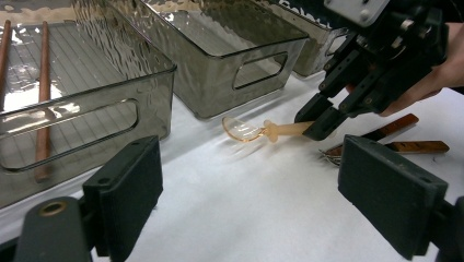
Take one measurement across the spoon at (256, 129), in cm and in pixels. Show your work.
Real size ≈ 8.3 cm
Edges: (223, 128), (303, 132)
Apparent size = sqrt((303 - 223)^2 + (132 - 128)^2) = 80 px
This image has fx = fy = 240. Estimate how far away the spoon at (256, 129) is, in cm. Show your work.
Depth = focal length * real size / apparent size = 240 * 8.3 / 80 = 24.9 cm
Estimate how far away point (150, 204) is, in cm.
8.7
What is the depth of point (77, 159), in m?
0.17
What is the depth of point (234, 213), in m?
0.19
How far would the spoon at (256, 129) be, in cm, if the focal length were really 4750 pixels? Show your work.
Depth = focal length * real size / apparent size = 4750 * 8.3 / 80 = 492.8 cm
